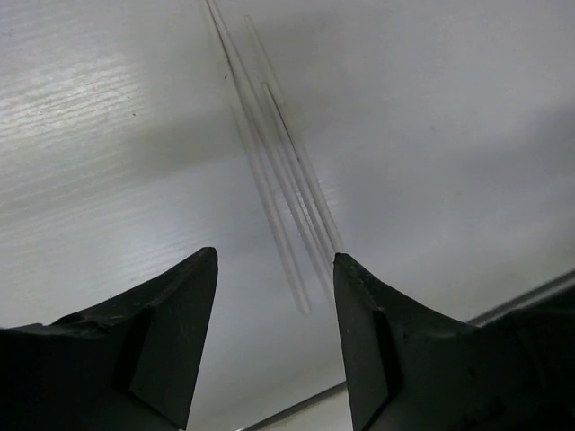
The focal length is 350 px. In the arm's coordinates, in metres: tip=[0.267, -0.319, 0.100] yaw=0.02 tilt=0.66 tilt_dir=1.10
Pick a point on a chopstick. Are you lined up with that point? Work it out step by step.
Chopstick: pixel (252, 152)
Spot straight below the gripper: (232, 206)
Gap right in the image: about 0.014 m
Gap up in the image: about 0.034 m
Image right, in the arm's axes = (cos(yaw), sin(yaw)) = (cos(0.02), sin(0.02)) = (1.000, 0.020)
Image up, in the arm's axes = (-sin(yaw), cos(yaw)) = (-0.020, 1.000)
Move = gap right * image right + gap up * image up = 0.014 * (1.000, 0.020) + 0.034 * (-0.020, 1.000) = (0.013, 0.034) m
Target = tip + move = (0.267, -0.319) + (0.013, 0.034) = (0.280, -0.285) m
Distance to move = sqrt(0.013^2 + 0.034^2) = 0.036 m
Lined up (within 0.02 m)? 0.036 >= 0.02, so no
